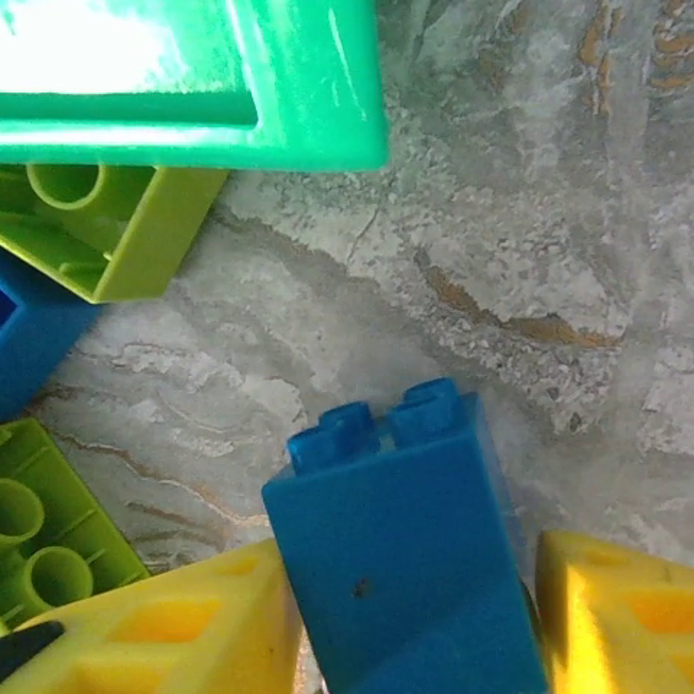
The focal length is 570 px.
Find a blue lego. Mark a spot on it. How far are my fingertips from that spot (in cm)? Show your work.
Where the fingertips would meet: pixel (421, 561), depth ≈ 9.3 cm
Blue lego: pixel (386, 505), depth ≈ 7.6 cm
Ahead = object depth - fingertip depth = 7.6 - 9.3 = -1.7 cm
Right of the fingertips ≈ -0.5 cm
Down from the fingertips ≈ -1.4 cm
Distance = √(ahead² + right² + down²) = √((-1.7)² + (-0.5)² + (-1.4)²) = 2.3 cm
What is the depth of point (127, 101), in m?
0.072
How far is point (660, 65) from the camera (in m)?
0.096
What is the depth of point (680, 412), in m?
0.101
